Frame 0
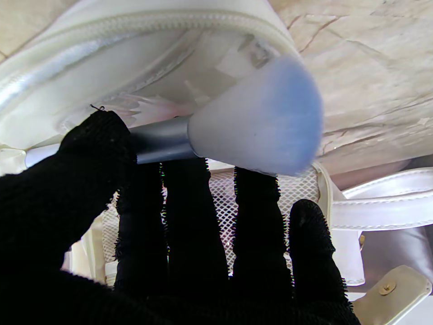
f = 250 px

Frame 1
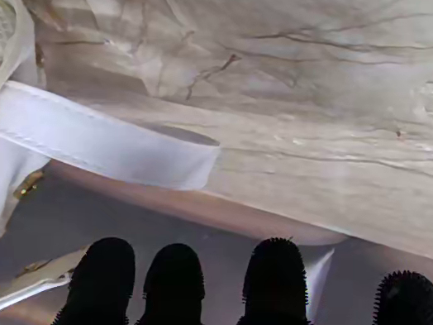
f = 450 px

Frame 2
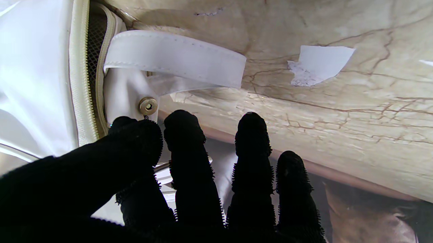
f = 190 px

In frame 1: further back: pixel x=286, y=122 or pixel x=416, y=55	Pixel x=286, y=122.
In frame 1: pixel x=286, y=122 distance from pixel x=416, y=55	9.3 cm.
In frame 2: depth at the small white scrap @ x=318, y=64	10.7 cm.
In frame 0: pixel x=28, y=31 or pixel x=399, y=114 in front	Pixel x=28, y=31.
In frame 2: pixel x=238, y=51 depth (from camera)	12.5 cm.
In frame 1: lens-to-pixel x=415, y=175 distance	25.7 cm.
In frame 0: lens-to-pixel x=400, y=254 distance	41.4 cm.
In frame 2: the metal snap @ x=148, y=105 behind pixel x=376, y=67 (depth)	4.5 cm.
